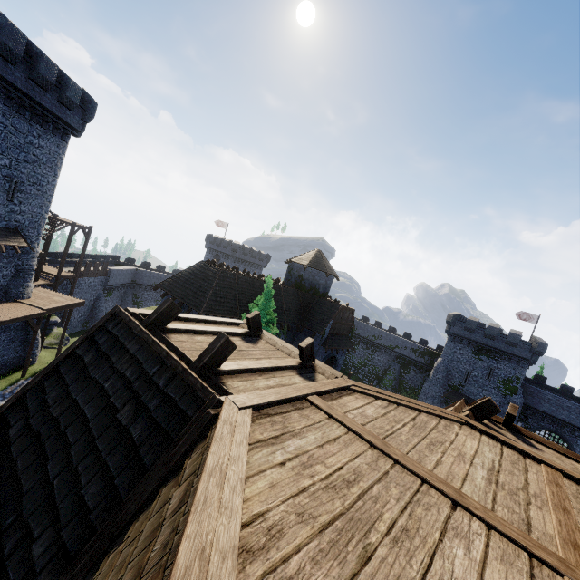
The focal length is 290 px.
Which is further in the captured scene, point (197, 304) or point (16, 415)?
point (197, 304)

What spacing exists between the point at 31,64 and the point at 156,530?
26934 mm

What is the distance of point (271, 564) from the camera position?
1.64 m

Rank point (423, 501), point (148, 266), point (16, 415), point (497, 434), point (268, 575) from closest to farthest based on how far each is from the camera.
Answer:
point (268, 575) → point (423, 501) → point (16, 415) → point (497, 434) → point (148, 266)

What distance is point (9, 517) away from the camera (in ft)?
9.77

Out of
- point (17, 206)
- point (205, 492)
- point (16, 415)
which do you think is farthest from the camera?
point (17, 206)

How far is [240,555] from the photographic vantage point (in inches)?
63.7

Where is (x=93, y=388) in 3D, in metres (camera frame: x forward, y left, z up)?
(3.84, 2.60, -1.30)

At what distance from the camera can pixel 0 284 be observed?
2156cm

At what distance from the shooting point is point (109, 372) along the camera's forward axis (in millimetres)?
3916

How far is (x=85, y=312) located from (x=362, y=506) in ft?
158

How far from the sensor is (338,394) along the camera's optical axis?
4.58 metres

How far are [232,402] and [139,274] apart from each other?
55.2m

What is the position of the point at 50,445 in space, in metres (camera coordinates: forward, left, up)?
(3.41, 2.82, -1.83)

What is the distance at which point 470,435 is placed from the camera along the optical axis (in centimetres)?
478

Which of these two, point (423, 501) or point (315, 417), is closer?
point (423, 501)

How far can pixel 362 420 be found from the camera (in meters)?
3.92

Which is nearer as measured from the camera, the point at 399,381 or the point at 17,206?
the point at 17,206

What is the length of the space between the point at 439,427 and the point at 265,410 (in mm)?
3129

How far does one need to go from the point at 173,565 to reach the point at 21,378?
30488 mm

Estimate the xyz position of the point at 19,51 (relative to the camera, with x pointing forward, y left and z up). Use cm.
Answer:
(1658, 1546, 1365)

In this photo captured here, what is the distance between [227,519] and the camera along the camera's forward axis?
5.73ft

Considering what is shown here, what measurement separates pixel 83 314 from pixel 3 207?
2417cm
